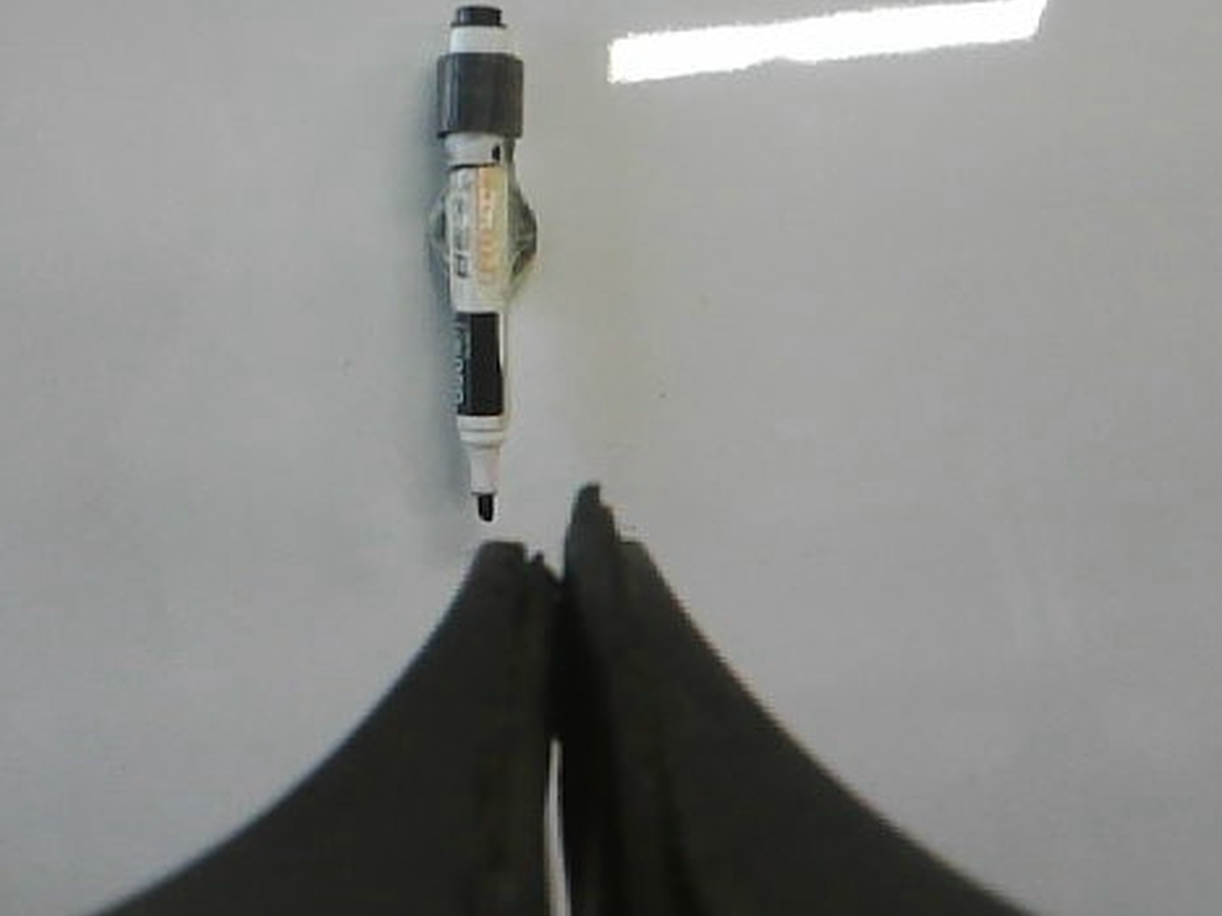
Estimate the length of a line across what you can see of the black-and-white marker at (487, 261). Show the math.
Physical size ≈ 13.9 cm
Edges: (481, 6), (493, 516)
Apparent size = √((493 − 481)² + (516 − 6)²) = 510 px
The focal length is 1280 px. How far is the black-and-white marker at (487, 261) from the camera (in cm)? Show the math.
Depth = focal length × physical size ÷ apparent size = 1280 × 13.9 ÷ 510 = 34.9 cm
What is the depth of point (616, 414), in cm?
37.5
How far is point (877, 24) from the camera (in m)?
0.36
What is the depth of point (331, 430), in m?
0.37
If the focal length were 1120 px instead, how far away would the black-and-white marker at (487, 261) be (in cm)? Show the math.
Depth = focal length × physical size ÷ apparent size = 1120 × 13.9 ÷ 510 = 30.5 cm
